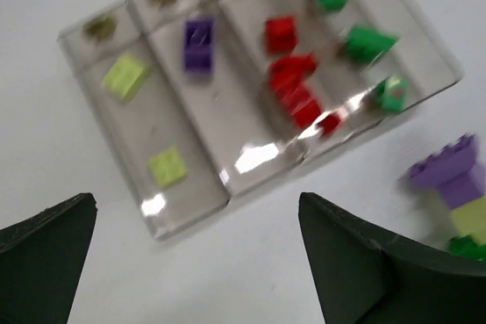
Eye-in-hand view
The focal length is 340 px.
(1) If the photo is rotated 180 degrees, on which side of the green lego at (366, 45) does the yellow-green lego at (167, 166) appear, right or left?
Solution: Right.
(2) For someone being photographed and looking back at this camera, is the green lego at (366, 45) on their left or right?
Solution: Left.
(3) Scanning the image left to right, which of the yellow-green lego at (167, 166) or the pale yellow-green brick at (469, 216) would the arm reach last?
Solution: The pale yellow-green brick.
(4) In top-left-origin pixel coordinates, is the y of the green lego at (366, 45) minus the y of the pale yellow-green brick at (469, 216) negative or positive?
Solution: Negative.
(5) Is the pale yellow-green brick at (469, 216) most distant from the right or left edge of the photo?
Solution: Left.
